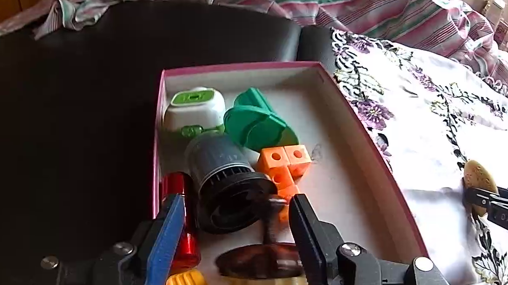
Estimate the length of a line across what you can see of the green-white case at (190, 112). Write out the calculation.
Actual span: about 4.8 cm
Endpoints: (165, 112), (224, 112)
Apparent span = 224 - 165 = 59 px
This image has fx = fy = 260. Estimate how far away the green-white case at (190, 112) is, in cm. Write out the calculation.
Distance = focal length * actual span / apparent span = 260 * 4.8 / 59 = 21.2 cm
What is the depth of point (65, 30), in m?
0.427
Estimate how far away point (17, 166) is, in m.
0.212
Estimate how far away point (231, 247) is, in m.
0.177
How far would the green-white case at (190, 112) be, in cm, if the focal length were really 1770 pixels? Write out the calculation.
Distance = focal length * actual span / apparent span = 1770 * 4.8 / 59 = 144.0 cm
